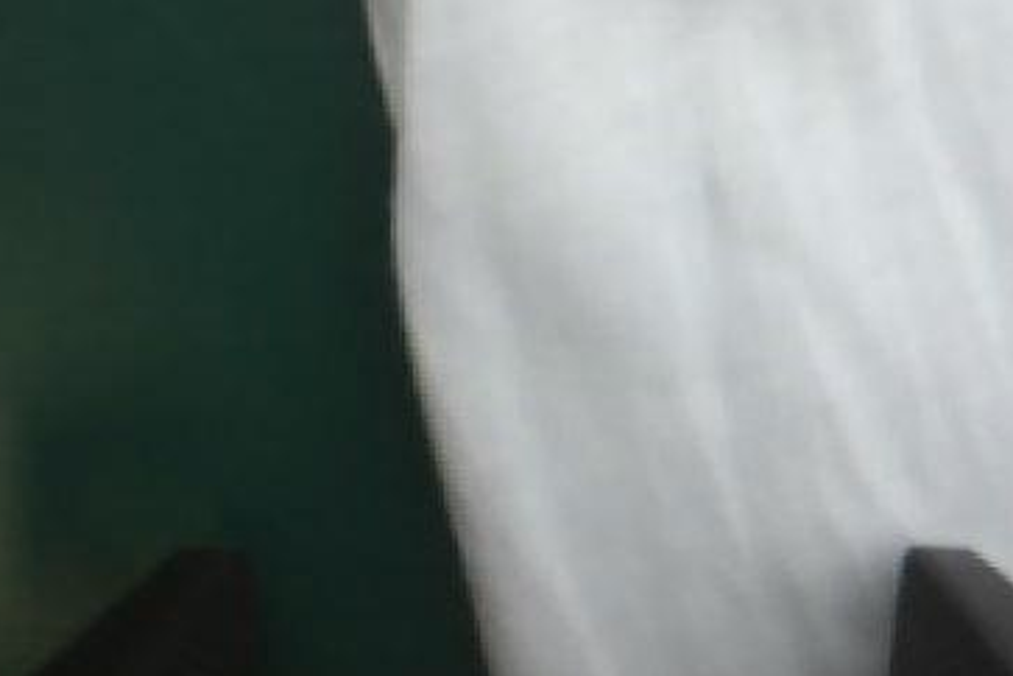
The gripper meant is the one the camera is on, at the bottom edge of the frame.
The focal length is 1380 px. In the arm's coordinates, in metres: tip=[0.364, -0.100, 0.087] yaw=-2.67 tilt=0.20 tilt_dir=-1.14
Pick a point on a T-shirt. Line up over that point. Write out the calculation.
T-shirt: pixel (930, 87)
Spot straight below the gripper: (586, 640)
Offset right in the image ≈ 0.032 m
Offset up in the image ≈ 0.047 m
Image right, in the arm's axes = (cos(yaw), sin(yaw)) = (cos(-2.67), sin(-2.67)) = (-0.891, -0.454)
Image up, in the arm's axes = (-sin(yaw), cos(yaw)) = (0.454, -0.891)
Move = offset right · image right + offset up · image up = 0.032 · (-0.891, -0.454) + 0.047 · (0.454, -0.891) = (-0.007, -0.056) m
Goal = tip + move = (0.364, -0.100) + (-0.007, -0.056) = (0.357, -0.156) m
Length of the move = √((-0.007)² + (-0.056)²) = 0.056 m
Lined up before the move (within 0.02 m)? 0.056 ≥ 0.02, so no
